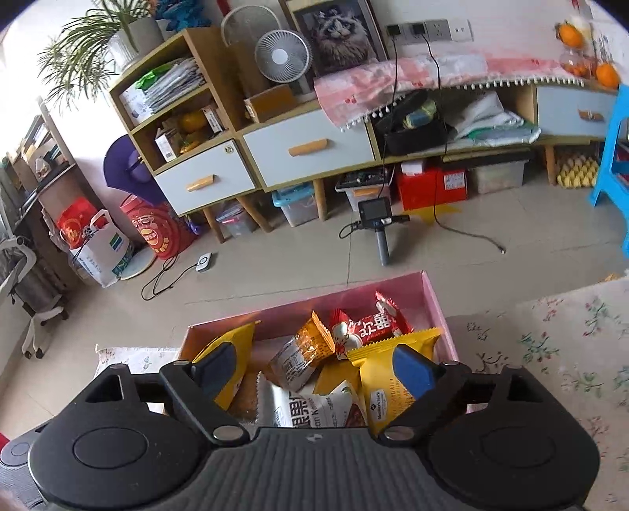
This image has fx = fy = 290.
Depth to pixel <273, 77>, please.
75.3 centimeters.
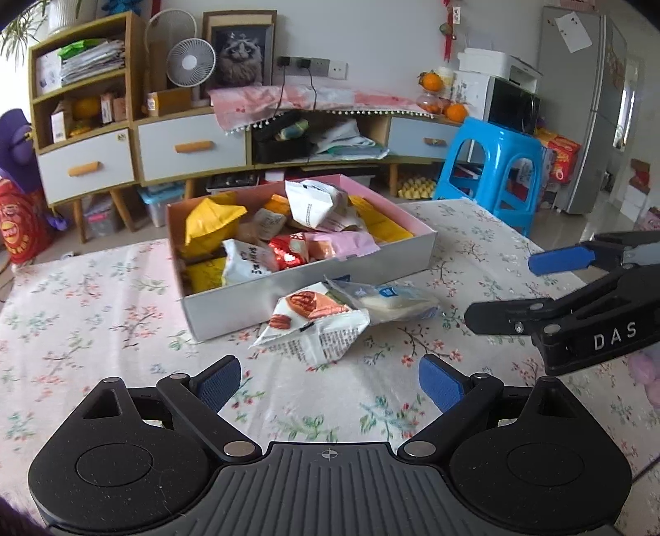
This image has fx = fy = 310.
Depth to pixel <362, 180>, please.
121.9 centimeters.
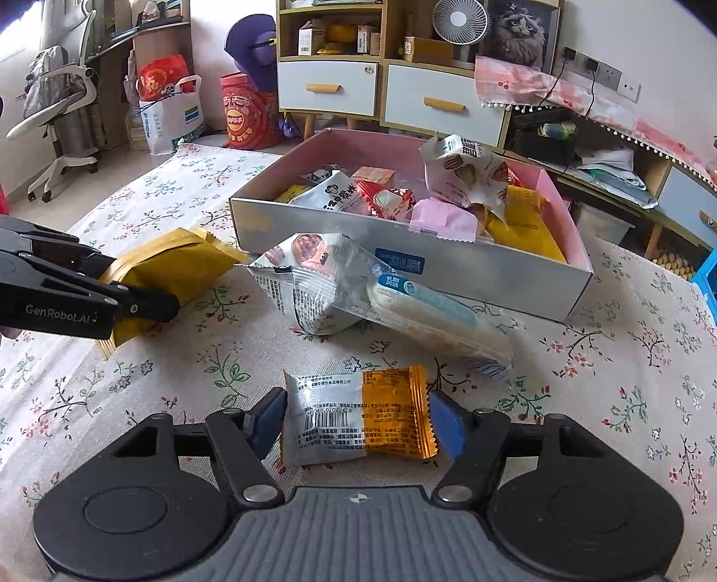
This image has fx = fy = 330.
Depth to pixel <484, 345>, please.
15.5 centimeters.
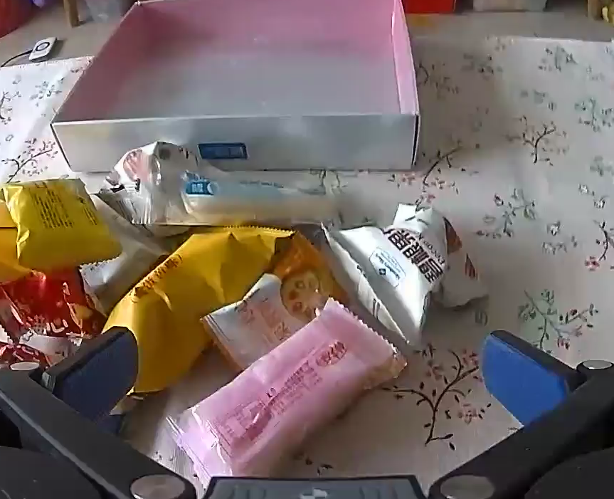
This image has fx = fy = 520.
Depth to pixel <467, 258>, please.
27.8 centimeters.
